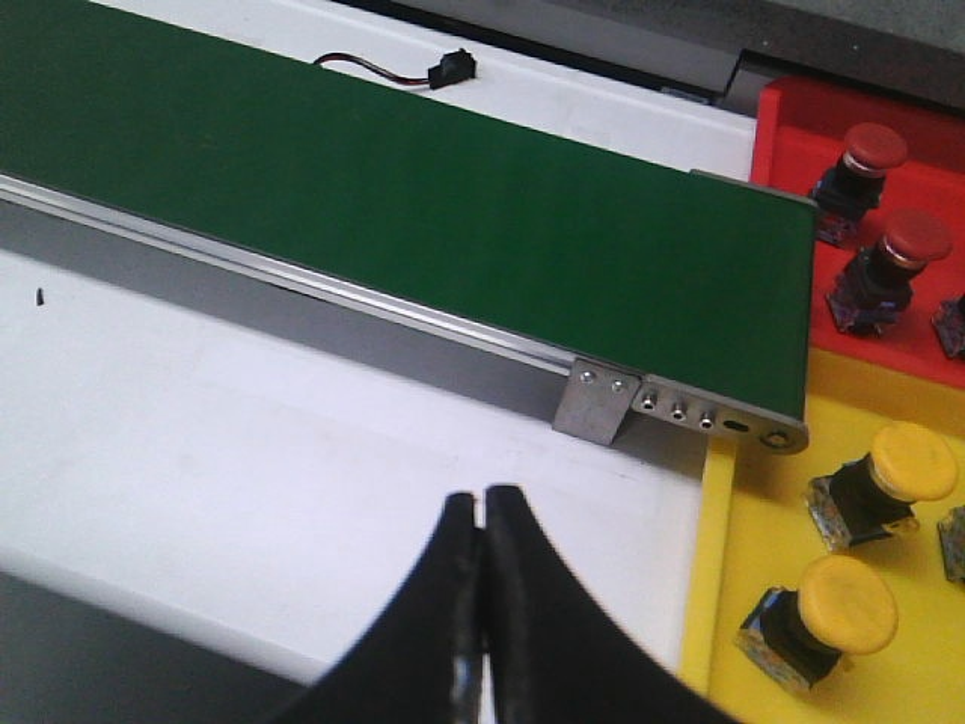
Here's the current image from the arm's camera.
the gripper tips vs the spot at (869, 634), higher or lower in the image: higher
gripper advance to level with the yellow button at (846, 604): 14.1 cm
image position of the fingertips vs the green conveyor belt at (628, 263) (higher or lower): lower
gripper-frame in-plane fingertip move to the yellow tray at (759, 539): right: 13.9 cm and down: 15.6 cm
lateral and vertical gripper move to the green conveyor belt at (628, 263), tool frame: right: 7.4 cm and down: 2.6 cm
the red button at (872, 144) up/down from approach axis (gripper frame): up: 2.6 cm
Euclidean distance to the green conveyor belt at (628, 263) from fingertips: 29.5 cm
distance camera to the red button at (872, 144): 45.3 cm
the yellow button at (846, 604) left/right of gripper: right
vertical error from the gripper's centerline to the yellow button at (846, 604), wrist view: down: 12.6 cm
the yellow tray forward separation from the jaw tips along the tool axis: 22.7 cm
